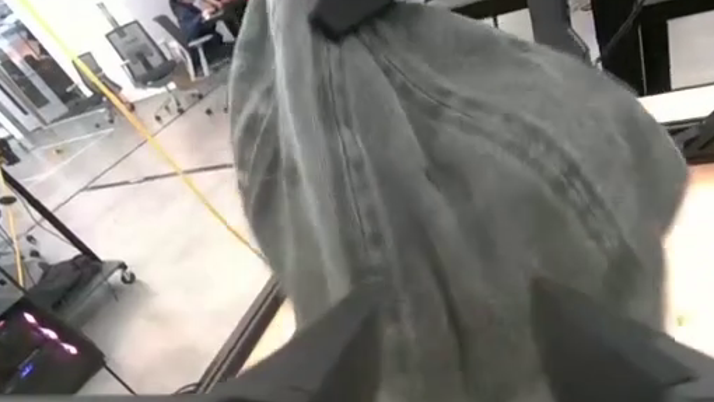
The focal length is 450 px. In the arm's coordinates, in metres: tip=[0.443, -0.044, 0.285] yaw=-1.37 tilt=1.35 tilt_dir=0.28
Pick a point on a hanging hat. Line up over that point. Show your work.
Hanging hat: at (448, 165)
Spot straight below the gripper: (451, 292)
Error right in the image ≈ 0.007 m
Error up in the image ≈ 0.020 m
Image right, in the arm's axes = (cos(yaw), sin(yaw)) = (cos(-1.37), sin(-1.37)) = (0.199, -0.980)
Image up, in the arm's axes = (-sin(yaw), cos(yaw)) = (0.980, 0.199)
Move = error right * image right + error up * image up = 0.007 * (0.199, -0.980) + 0.020 * (0.980, 0.199) = (0.021, -0.003) m
Target = tip + move = (0.443, -0.044) + (0.021, -0.003) = (0.464, -0.047) m
Distance to move = sqrt(0.021^2 + (-0.003)^2) = 0.021 m
Lined up already (within 0.02 m)? 0.021 >= 0.02, so no
